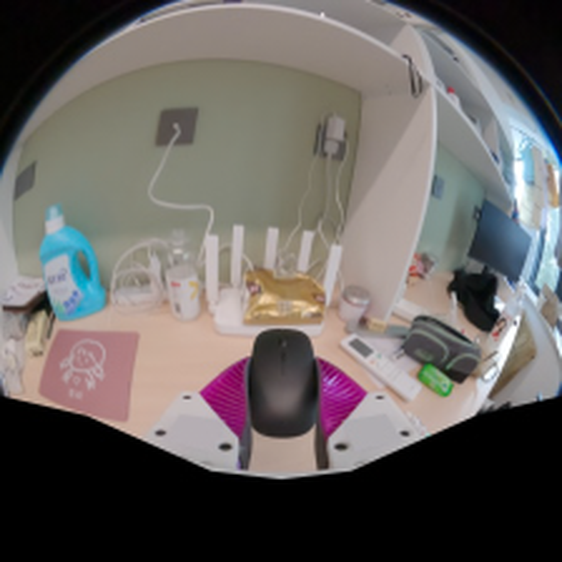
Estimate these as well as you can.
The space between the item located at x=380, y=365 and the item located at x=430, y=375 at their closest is 0.03 m.
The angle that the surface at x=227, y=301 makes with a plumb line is 88 degrees.
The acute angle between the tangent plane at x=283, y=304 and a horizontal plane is 54 degrees.
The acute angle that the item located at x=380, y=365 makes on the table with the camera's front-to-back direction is 41 degrees.
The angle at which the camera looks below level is 29 degrees.
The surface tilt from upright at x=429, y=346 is 2 degrees.
